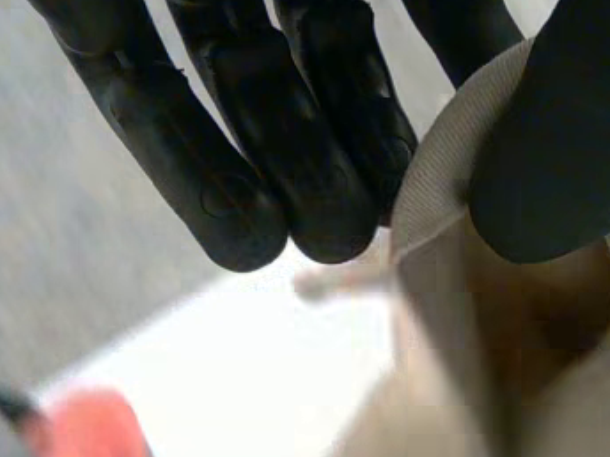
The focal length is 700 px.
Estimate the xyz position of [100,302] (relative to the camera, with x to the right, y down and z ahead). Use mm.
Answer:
(-155, 57, 560)

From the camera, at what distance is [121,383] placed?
48.5 centimetres

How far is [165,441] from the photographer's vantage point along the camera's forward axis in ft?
1.220

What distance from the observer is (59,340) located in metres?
0.556

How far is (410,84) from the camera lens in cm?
64.4

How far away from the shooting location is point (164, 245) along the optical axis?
22.40 inches

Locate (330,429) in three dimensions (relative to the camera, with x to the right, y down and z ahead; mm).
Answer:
(12, 90, 308)

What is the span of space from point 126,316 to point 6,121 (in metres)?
0.164

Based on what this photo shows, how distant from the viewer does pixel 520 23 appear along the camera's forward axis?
0.671 m

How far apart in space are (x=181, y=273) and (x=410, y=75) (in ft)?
0.891

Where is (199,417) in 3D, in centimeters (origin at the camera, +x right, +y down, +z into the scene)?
(-5.5, 10.1, 37.9)

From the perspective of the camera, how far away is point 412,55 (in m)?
0.640

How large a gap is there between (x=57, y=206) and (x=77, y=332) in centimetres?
9.7

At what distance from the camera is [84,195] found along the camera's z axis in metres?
0.545

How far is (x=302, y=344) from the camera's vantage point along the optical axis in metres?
0.402

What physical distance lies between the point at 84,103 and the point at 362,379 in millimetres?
320
